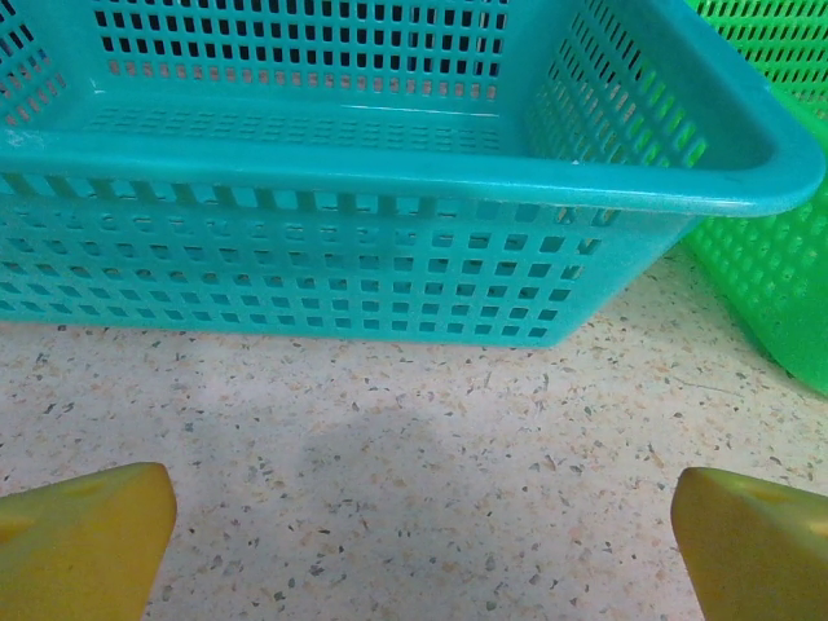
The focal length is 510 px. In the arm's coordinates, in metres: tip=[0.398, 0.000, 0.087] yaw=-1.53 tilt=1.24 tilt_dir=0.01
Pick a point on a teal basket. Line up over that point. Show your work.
Teal basket: pixel (456, 171)
Spot straight below the gripper: (400, 602)
Error right in the image ≈ 0.005 m
Error up in the image ≈ 0.059 m
Image right, in the arm's axes = (cos(yaw), sin(yaw)) = (cos(-1.53), sin(-1.53)) = (0.041, -0.999)
Image up, in the arm's axes = (-sin(yaw), cos(yaw)) = (0.999, 0.041)
Move = error right * image right + error up * image up = 0.005 * (0.041, -0.999) + 0.059 * (0.999, 0.041) = (0.059, -0.003) m
New position = tip + move = (0.398, 0.000) + (0.059, -0.003) = (0.457, -0.003) m
Distance to move = sqrt(0.059^2 + (-0.003)^2) = 0.059 m
Lined up before moving (within 0.02 m)? 0.059 >= 0.02, so no
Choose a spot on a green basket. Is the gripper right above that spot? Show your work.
Green basket: pixel (766, 261)
Spot straight below the gripper: (400, 602)
Error right in the image ≈ 0.140 m
Error up in the image ≈ 0.113 m
Image right, in the arm's axes = (cos(yaw), sin(yaw)) = (cos(-1.53), sin(-1.53)) = (0.041, -0.999)
Image up, in the arm's axes = (-sin(yaw), cos(yaw)) = (0.999, 0.041)
Move = error right * image right + error up * image up = 0.140 * (0.041, -0.999) + 0.113 * (0.999, 0.041) = (0.119, -0.135) m
New position = tip + move = (0.398, 0.000) + (0.119, -0.135) = (0.517, -0.135) m
Distance to move = sqrt(0.119^2 + (-0.135)^2) = 0.180 m
Lined up (within 0.02 m)? 0.180 >= 0.02, so no
